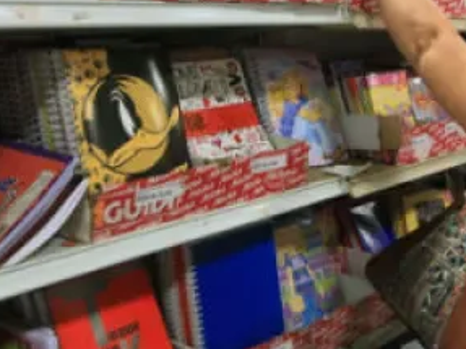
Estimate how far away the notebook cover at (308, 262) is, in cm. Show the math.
Endpoints: (303, 213), (316, 321)
Actual size ≈ 30.9 cm
Apparent size = √((316 − 303)² + (321 − 213)²) = 109 px
Focal length ≈ 680 px
Distance = focal length × actual size ÷ apparent size = 680 × 30.9 ÷ 109 = 192.8 cm
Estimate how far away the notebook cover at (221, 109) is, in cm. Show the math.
Endpoints: (203, 54), (226, 163)
Actual size ≈ 27.7 cm
Apparent size = √((226 − 203)² + (163 − 54)²) = 111 px
Distance = focal length × actual size ÷ apparent size = 680 × 27.7 ÷ 111 = 169.7 cm
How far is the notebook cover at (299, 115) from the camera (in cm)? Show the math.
Endpoints: (276, 49), (317, 166)
Actual size ≈ 35.3 cm
Apparent size = √((317 − 276)² + (166 − 49)²) = 124 px
Distance = focal length × actual size ÷ apparent size = 680 × 35.3 ÷ 124 = 193.6 cm
